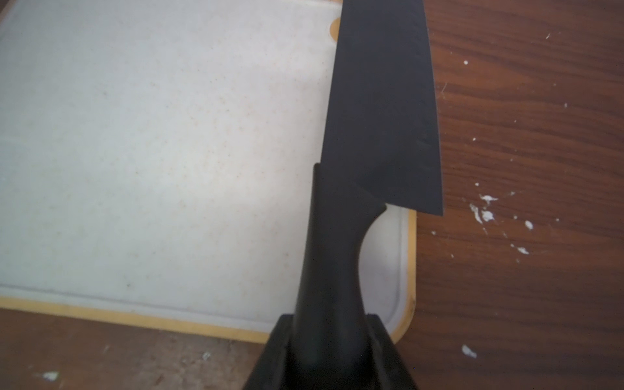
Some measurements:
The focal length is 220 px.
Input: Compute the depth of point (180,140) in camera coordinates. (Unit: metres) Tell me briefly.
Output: Seen from the camera, point (180,140) lies at a depth of 0.124 m.
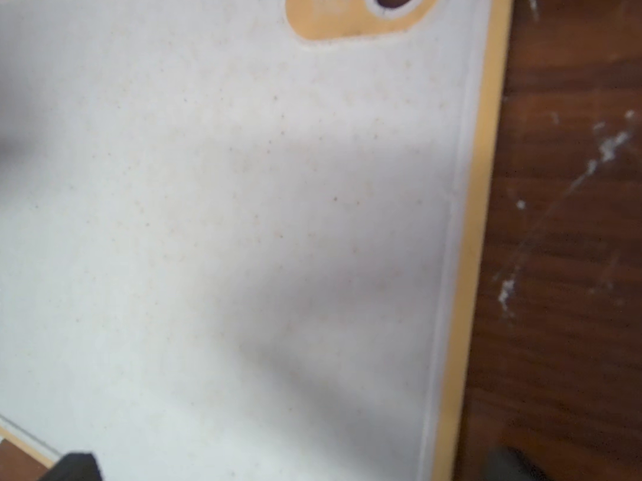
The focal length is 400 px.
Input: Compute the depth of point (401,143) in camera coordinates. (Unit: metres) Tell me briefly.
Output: Seen from the camera, point (401,143) lies at a depth of 0.106 m.
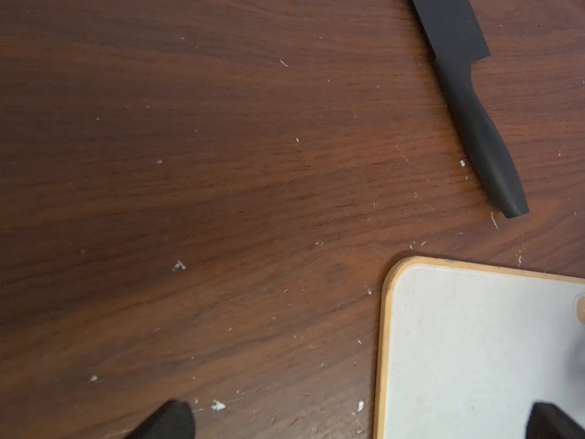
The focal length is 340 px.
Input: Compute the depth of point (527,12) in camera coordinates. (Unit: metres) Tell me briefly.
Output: Seen from the camera, point (527,12) lies at a depth of 0.270 m.
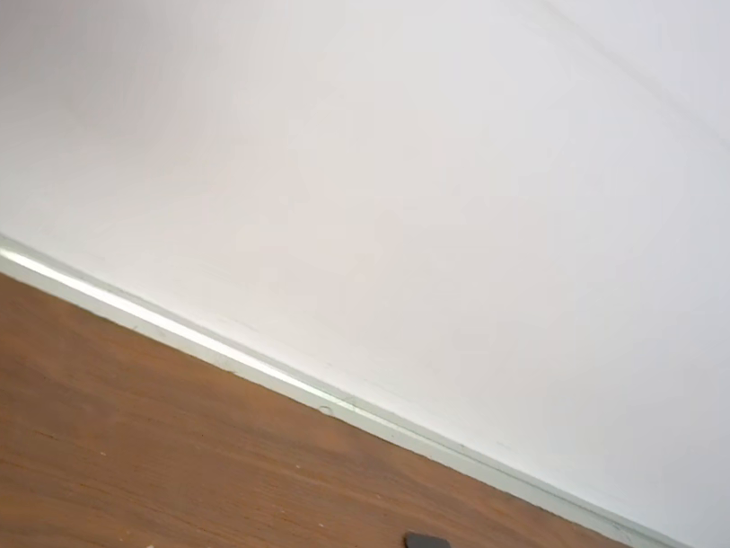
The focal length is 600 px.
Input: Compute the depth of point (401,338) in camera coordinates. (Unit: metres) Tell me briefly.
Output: Seen from the camera, point (401,338) lies at a depth of 0.520 m.
